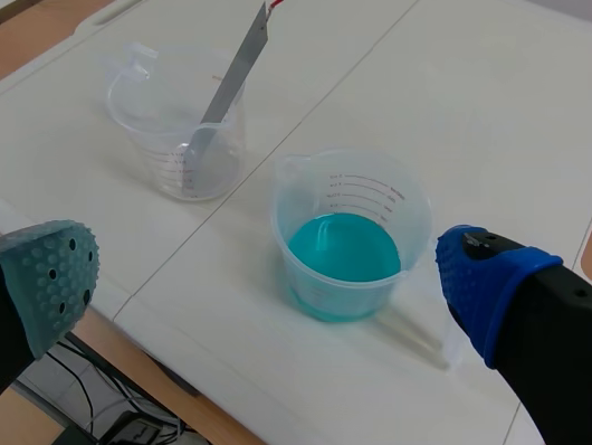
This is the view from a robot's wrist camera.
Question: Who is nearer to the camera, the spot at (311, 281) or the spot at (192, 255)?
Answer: The spot at (311, 281)

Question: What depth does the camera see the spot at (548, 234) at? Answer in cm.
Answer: 34.2cm

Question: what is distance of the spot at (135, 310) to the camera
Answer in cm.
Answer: 30.7cm

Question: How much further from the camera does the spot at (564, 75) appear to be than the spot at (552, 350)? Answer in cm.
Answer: 37.0cm

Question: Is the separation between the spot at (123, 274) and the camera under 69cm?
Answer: Yes

